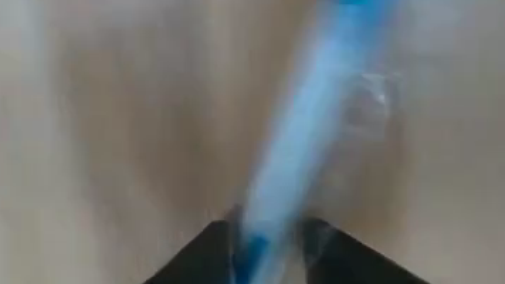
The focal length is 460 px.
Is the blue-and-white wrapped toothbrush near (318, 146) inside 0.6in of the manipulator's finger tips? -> Nope
